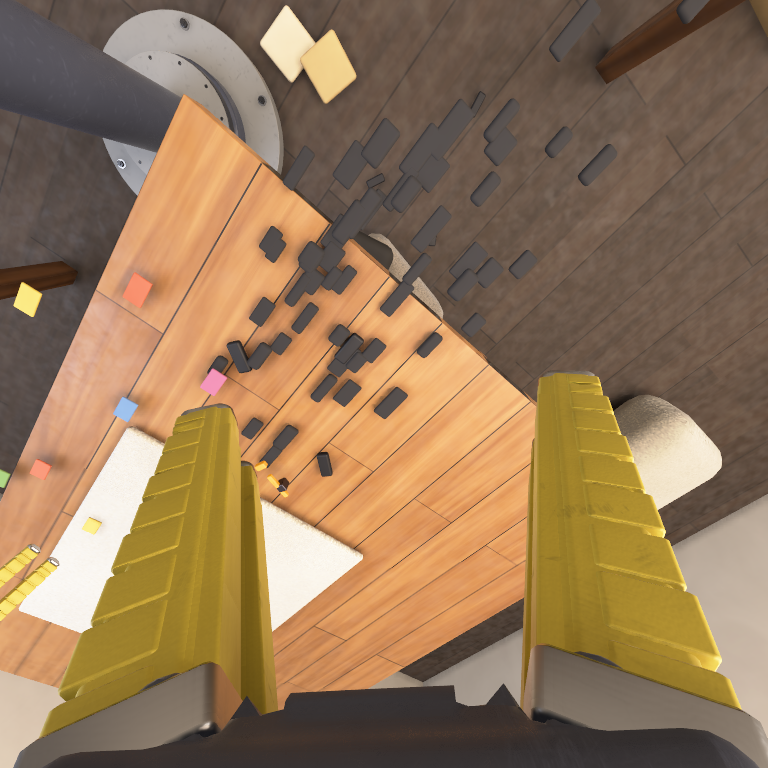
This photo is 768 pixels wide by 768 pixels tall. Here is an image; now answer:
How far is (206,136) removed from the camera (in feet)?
1.52

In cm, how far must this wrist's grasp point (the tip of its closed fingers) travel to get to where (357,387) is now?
47.9

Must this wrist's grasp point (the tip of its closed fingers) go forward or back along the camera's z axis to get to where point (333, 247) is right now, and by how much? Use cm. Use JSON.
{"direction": "forward", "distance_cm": 36.8}

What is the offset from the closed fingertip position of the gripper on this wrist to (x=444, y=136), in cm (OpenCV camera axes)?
(8.0, -35.3, 30.5)

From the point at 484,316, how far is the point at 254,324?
962 mm

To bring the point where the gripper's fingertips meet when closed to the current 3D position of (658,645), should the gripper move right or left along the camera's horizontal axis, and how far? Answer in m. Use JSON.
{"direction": "right", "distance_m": 0.039}

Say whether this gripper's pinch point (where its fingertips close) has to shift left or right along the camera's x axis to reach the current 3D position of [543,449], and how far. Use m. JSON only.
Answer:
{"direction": "right", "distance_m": 0.042}

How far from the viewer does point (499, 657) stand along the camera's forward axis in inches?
88.58

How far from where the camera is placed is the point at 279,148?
102.8cm

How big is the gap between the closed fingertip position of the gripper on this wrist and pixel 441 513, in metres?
0.71

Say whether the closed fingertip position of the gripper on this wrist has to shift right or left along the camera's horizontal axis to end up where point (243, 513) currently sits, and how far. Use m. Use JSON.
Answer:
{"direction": "left", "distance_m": 0.053}

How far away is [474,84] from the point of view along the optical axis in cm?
99.2

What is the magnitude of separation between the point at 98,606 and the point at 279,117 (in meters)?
1.32

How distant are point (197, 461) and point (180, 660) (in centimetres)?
5.8

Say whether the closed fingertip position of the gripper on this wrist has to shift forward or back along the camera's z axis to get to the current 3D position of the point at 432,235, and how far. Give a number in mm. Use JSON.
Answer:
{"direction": "forward", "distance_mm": 360}

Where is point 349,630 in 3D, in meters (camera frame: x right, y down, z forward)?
(-0.103, 0.736, 0.999)

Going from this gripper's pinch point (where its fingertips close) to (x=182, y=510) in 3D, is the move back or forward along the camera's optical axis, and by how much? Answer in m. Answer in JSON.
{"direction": "back", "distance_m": 0.062}

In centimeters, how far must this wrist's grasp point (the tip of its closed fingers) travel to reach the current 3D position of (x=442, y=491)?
65.8

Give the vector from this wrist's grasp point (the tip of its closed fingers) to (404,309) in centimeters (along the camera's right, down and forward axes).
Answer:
(3.4, -14.7, 42.3)

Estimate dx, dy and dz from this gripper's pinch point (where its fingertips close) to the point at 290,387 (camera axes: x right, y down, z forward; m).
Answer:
(-0.179, -0.014, 0.491)
